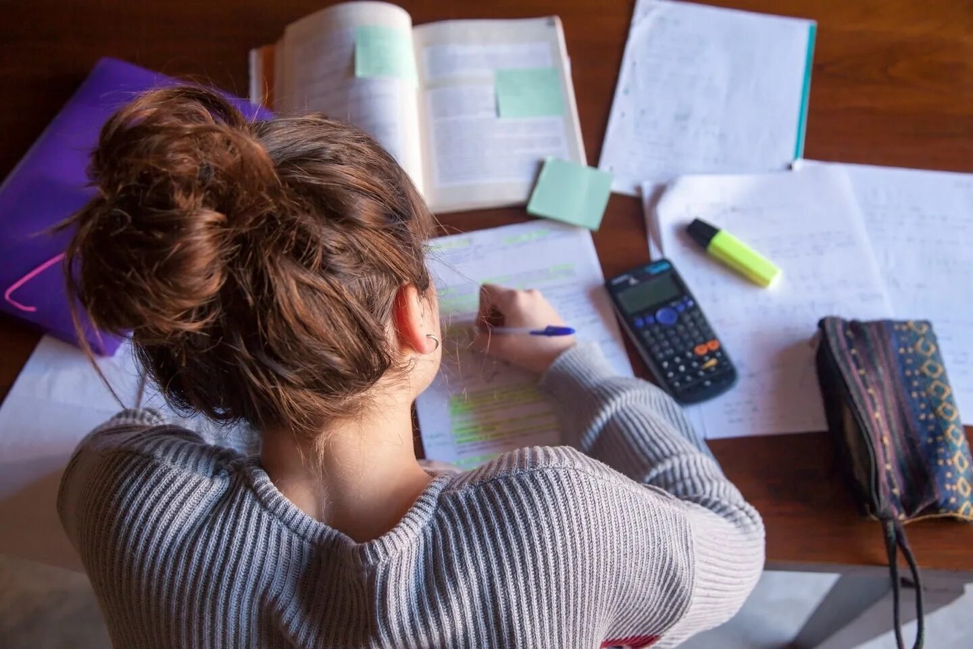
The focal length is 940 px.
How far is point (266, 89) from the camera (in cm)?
110.3
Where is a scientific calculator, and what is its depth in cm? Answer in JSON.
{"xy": [671, 332], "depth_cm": 94.8}
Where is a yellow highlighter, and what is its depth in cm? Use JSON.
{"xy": [734, 252], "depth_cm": 98.2}
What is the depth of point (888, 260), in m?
0.99
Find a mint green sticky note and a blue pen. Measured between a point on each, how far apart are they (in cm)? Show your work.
Mint green sticky note: at (571, 194), depth ~ 102.7 cm
Blue pen: at (534, 331), depth ~ 94.9 cm
Gap across the image ~ 15.6 cm
Depth gap = 102.7 - 94.9 = 7.8 cm
Total distance = sqrt(gap across the image**2 + depth gap**2) = sqrt(15.6**2 + 7.8**2) = 17.4 cm
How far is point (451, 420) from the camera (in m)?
0.93
